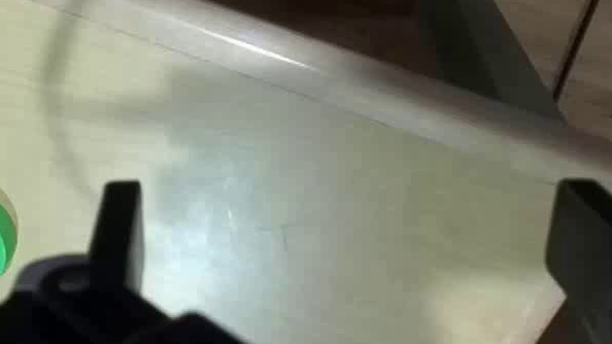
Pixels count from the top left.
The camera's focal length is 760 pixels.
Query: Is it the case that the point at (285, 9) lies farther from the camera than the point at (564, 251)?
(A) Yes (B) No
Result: (A) Yes
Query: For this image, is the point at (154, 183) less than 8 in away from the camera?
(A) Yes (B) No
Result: (B) No
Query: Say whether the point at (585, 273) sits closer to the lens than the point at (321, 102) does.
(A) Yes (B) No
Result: (A) Yes
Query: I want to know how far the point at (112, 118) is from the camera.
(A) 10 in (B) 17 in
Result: (B) 17 in
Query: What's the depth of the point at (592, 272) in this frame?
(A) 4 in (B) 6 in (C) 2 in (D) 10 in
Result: (B) 6 in
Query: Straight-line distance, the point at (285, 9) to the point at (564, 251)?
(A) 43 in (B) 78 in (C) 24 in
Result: (A) 43 in
